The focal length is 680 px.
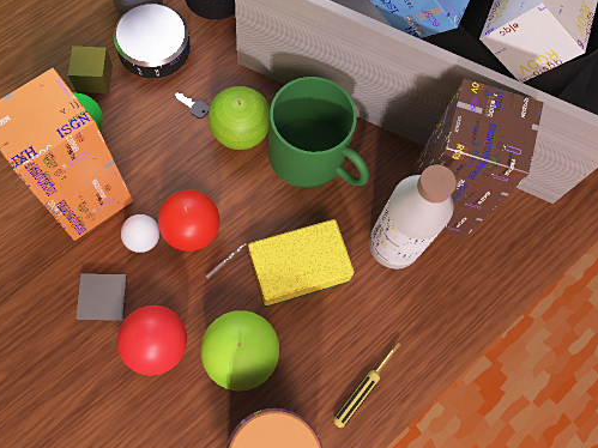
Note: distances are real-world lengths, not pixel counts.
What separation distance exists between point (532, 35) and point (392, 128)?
200 mm

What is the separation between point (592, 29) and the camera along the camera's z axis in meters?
0.778

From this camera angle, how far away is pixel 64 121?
1.813ft

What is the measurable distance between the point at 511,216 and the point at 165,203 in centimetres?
38.1

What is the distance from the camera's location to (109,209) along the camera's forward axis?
0.713 meters

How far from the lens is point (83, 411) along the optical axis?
2.190ft

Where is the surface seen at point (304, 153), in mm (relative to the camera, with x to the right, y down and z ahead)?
(6, -70, 669)

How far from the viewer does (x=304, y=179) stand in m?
0.731

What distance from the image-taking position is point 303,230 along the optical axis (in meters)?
0.700

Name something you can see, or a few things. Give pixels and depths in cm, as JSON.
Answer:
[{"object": "ball", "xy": [140, 232], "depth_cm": 68.7}, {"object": "bottle", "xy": [412, 217], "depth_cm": 60.1}, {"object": "cube", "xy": [90, 70], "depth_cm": 74.2}]

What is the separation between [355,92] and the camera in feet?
2.439

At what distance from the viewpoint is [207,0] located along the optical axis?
781mm

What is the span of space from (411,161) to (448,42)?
0.449 feet

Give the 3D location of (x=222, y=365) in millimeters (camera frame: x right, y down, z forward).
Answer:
(-71, 131, 627)
